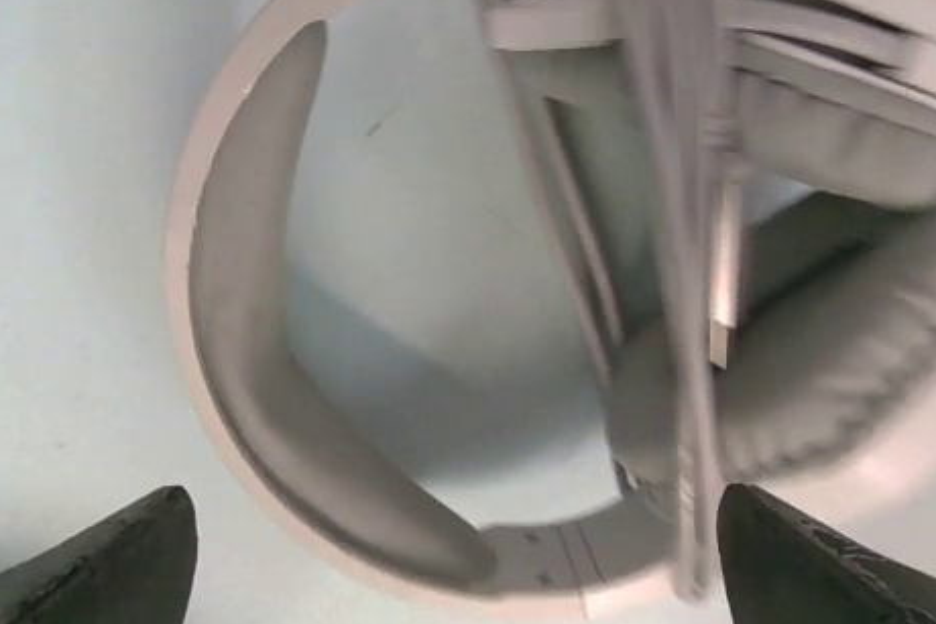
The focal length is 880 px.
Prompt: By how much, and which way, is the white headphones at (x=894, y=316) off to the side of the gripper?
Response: Right: 3.6 inches

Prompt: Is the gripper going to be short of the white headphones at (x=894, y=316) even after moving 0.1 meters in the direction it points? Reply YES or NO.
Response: NO

